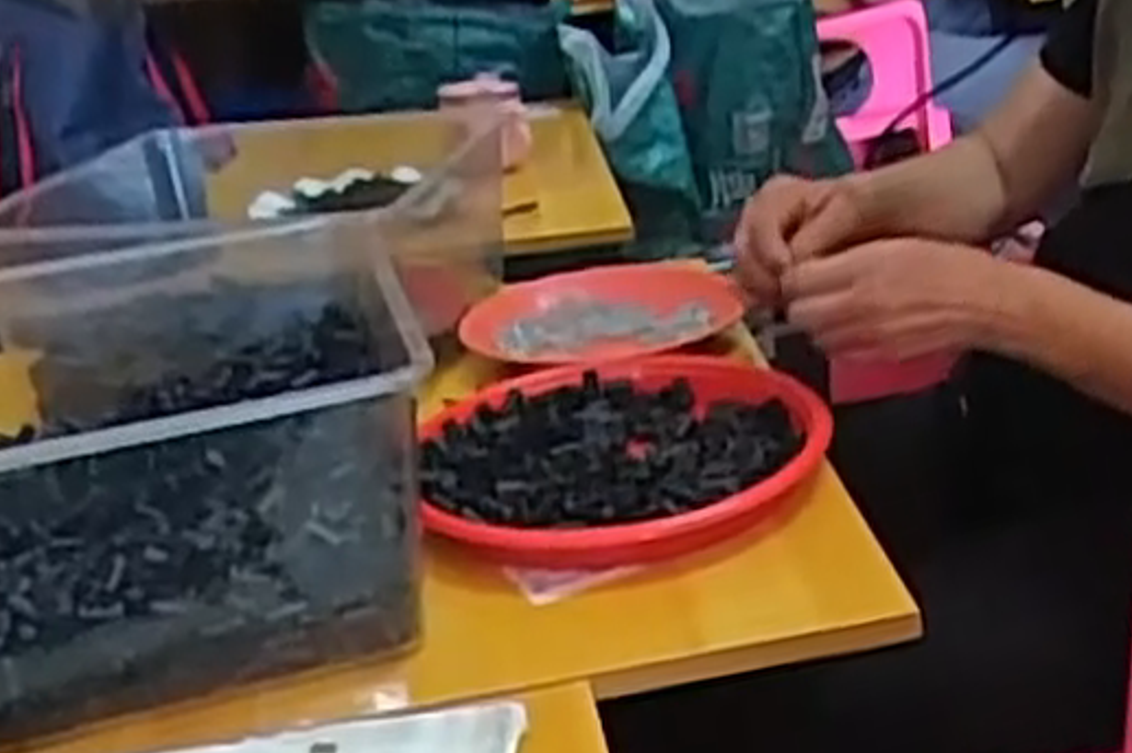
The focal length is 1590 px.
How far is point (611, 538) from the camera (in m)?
0.895
